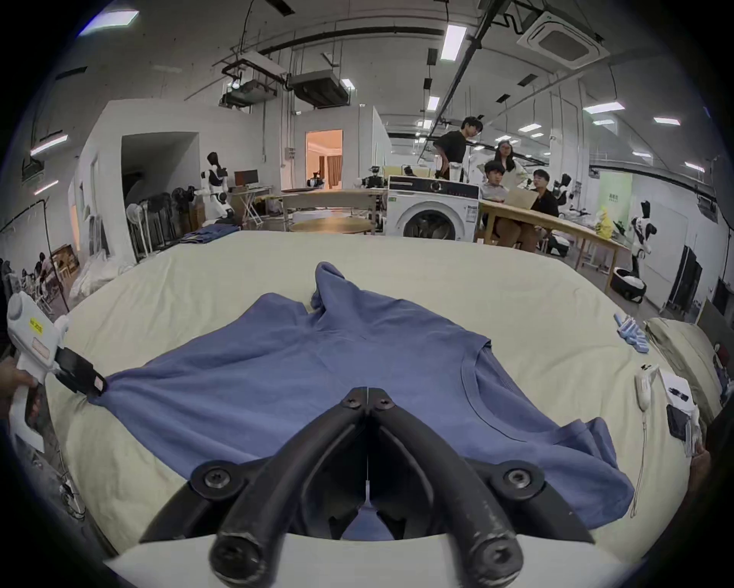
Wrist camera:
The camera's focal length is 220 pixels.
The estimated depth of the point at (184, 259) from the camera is 0.635 metres.
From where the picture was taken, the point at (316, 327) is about 0.329 metres away.
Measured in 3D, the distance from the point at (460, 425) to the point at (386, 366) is 0.119 metres.
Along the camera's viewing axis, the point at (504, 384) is 0.230 metres out.
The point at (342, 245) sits 0.773 metres from the camera.
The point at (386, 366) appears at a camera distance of 0.270 metres.
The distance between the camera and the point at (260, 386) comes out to 0.230 metres.
